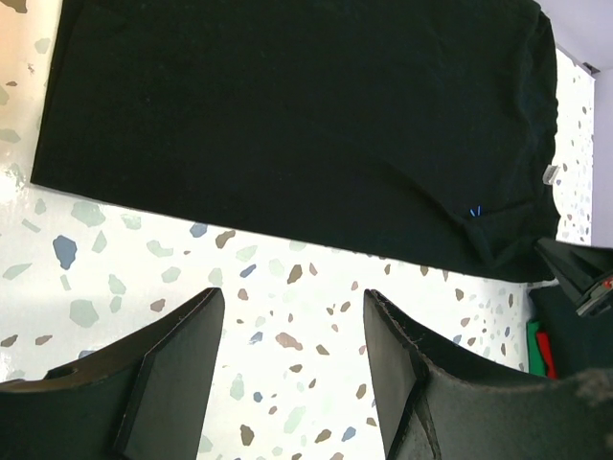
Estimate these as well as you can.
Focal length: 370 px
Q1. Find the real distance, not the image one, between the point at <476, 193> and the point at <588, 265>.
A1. My estimate is 15.4 cm.

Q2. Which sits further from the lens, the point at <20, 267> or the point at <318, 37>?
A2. It's the point at <318, 37>.

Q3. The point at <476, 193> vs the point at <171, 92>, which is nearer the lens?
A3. The nearer one is the point at <171, 92>.

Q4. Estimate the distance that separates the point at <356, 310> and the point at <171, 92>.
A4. It's about 25.5 cm.

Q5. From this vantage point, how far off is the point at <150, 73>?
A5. Close to 26.7 cm.

